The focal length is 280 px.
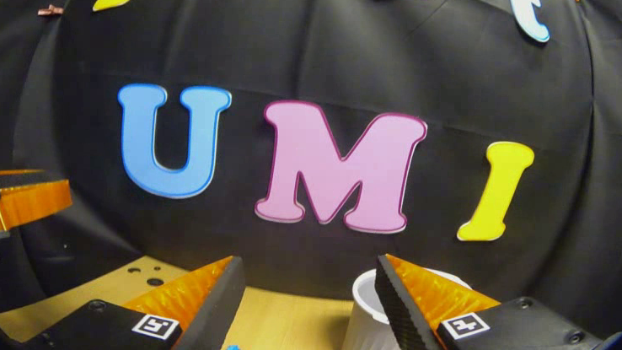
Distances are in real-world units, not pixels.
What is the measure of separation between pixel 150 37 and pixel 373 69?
0.569 meters

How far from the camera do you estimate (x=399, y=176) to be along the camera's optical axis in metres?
0.565

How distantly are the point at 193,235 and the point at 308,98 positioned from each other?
503 mm

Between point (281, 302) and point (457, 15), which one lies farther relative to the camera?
point (281, 302)

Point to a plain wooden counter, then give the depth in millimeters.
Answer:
(290, 342), 526 millimeters

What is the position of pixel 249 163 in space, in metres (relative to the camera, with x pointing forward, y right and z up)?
(0.592, -0.138, 0.028)

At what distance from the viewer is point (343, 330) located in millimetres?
596

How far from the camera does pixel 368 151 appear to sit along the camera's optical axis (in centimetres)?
55.4

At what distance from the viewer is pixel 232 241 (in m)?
0.662

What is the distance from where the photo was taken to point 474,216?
1.900 feet

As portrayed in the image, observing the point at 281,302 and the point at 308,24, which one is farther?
the point at 281,302

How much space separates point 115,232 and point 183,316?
0.859m

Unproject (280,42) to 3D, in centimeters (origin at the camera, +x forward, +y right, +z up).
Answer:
(51.3, -6.7, 32.1)

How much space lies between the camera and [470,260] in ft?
2.028

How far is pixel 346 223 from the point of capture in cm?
61.0

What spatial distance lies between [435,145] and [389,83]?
184mm

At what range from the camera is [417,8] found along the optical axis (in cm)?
46.8
